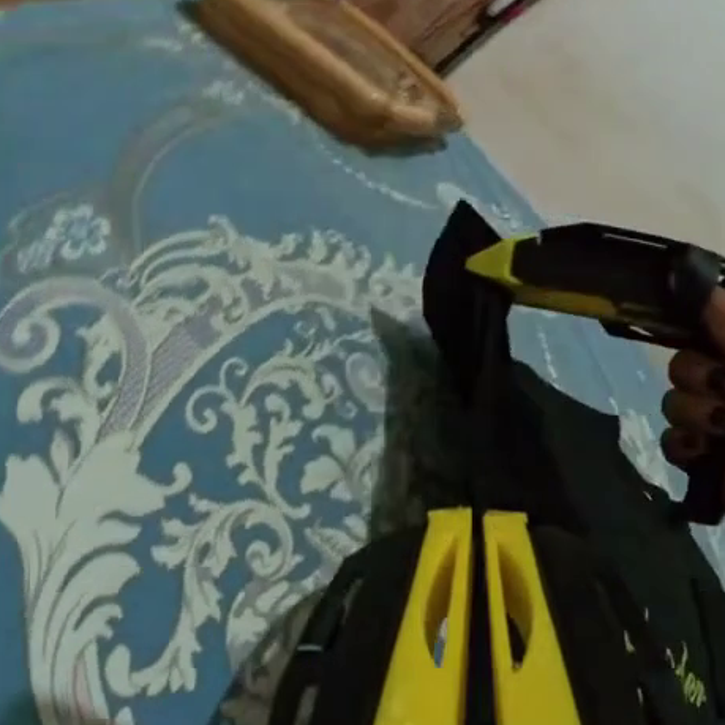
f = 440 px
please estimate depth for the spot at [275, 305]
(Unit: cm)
31.2 centimeters.
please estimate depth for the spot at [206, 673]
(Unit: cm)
14.7 centimeters.
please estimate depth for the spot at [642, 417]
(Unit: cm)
69.8 centimeters.
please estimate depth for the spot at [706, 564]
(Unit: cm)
54.2 centimeters.
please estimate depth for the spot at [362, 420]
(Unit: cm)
29.3 centimeters.
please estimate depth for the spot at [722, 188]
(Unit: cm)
180.0 centimeters.
